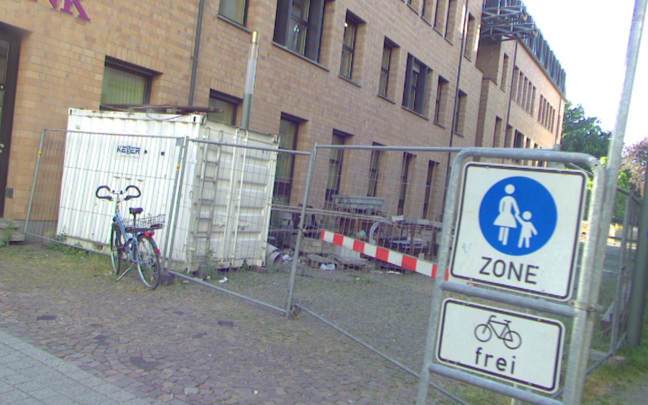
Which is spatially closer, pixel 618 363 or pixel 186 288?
pixel 618 363

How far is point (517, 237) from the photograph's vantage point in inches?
112

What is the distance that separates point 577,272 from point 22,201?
9557 millimetres

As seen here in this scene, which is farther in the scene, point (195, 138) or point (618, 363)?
point (195, 138)

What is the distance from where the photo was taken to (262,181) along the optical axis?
33.3 feet

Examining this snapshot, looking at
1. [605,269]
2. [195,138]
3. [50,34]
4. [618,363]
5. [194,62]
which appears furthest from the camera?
[194,62]

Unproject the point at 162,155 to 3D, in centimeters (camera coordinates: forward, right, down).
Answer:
(872, -251, -70)

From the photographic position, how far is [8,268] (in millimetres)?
7632

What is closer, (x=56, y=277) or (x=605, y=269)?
(x=605, y=269)

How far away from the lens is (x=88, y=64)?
10550mm

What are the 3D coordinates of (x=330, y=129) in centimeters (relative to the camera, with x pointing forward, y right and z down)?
(1844, 16, -225)

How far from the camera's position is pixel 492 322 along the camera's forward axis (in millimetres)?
8164

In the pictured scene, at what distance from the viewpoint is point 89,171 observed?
9.48 metres

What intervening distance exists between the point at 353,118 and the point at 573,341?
12948 millimetres

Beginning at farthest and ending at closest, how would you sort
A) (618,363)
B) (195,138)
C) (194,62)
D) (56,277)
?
(194,62) > (195,138) > (56,277) > (618,363)

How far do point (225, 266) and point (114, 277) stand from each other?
1.92 metres

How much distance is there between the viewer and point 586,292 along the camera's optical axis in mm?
2652

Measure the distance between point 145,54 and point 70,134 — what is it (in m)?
2.79

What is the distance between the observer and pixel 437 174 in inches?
1094

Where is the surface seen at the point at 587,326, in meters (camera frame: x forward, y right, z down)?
(2.68, 1.19, 0.54)

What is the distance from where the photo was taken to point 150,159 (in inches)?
348

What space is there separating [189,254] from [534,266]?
656cm

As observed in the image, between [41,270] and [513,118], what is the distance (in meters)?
35.9
